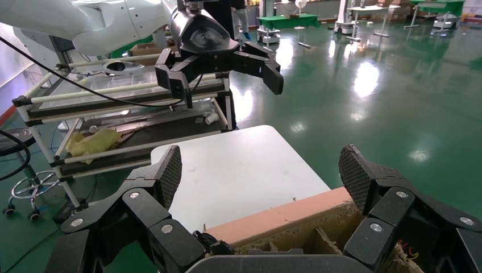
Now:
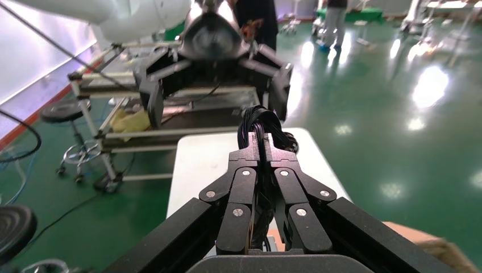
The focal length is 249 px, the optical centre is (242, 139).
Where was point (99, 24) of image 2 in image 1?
[73, 37]
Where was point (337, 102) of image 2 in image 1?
[291, 100]
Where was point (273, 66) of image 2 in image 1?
[260, 55]
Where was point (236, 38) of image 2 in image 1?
[224, 35]
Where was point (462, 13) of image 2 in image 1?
[380, 14]
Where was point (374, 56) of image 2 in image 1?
[315, 56]
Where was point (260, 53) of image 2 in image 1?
[248, 45]
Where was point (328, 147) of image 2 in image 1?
[289, 142]
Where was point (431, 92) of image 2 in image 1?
[368, 83]
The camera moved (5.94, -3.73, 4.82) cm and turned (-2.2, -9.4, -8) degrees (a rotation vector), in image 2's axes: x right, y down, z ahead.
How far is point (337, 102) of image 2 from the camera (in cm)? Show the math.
Match in image 1: (291, 100)
Lens distortion: small
Without the rotation = (291, 100) rotated by (2.2, 9.4, 8) degrees = (342, 99)
Shift in x = 342 - 337 = 5 px, too small to triangulate
Estimated depth ≈ 318.9 cm
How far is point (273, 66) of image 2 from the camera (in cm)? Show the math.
Match in image 1: (260, 55)
Lens distortion: small
Without the rotation = (260, 55) rotated by (2.2, 9.4, 8) degrees = (315, 48)
Shift in x = 315 - 273 = 42 px
Pixels from centre = 315 - 242 = 73 px
Depth = (focal length * move right - pixels from centre * move ahead) / shift = (249 * 5.94 - 73 * 4.82) / 42 = (1479.06 - 351.86) / 42 = 1127.2 / 42 = 26.8 cm
